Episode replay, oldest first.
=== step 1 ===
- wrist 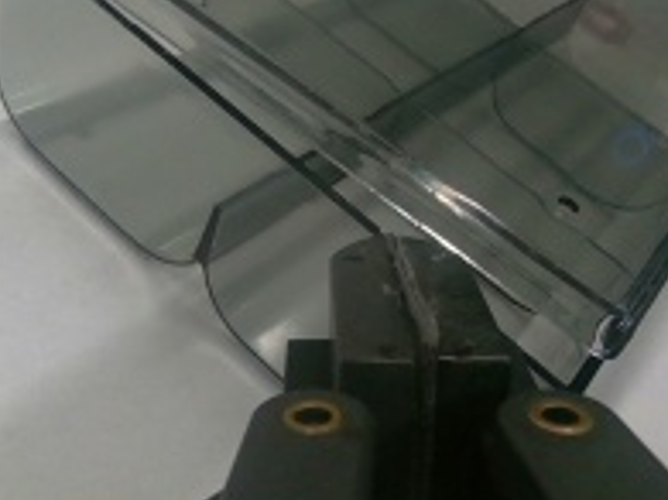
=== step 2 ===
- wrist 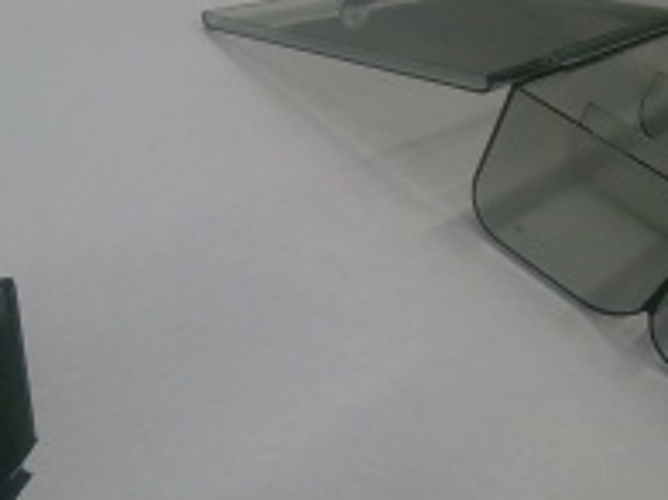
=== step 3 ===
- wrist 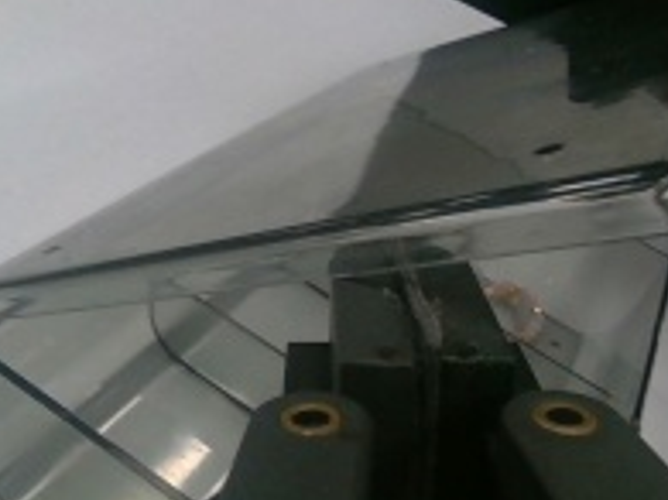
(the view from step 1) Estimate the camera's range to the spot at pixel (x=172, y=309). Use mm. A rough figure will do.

138mm

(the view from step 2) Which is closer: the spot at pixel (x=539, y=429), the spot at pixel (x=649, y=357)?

The spot at pixel (x=539, y=429)

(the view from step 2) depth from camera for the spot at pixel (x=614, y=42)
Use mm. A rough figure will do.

240mm

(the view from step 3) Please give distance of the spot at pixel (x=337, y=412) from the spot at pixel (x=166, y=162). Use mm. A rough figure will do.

213mm

